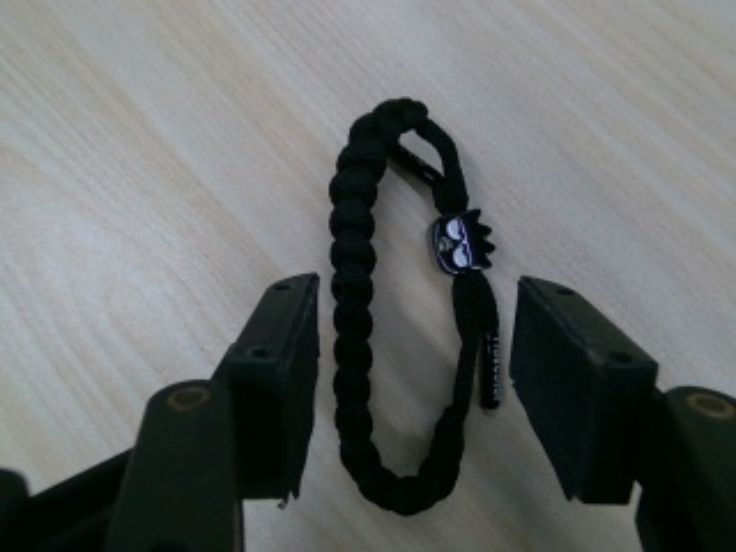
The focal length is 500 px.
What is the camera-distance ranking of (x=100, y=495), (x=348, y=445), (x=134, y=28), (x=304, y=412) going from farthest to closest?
(x=134, y=28) > (x=348, y=445) > (x=304, y=412) > (x=100, y=495)

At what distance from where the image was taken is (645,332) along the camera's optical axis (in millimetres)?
120

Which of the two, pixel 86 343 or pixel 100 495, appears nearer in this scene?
pixel 100 495

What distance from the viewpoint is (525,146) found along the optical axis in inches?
4.94

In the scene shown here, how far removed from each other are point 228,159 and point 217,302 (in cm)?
3.6

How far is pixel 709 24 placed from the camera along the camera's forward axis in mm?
127

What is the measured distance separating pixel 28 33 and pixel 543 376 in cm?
15.3

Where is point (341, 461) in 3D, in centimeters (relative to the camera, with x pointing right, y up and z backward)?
(-0.6, -4.1, -11.1)

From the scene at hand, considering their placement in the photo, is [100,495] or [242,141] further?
[242,141]

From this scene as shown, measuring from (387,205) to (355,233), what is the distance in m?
0.019

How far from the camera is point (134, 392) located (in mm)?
122

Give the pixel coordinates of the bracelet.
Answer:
(387, 334)

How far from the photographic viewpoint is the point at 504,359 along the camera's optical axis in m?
0.120

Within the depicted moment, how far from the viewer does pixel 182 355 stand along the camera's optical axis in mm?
122

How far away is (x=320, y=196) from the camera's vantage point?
0.125m

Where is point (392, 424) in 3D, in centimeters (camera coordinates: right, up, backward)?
(0.6, -3.5, -11.9)

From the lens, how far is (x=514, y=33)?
0.128 metres

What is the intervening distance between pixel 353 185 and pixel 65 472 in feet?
0.321
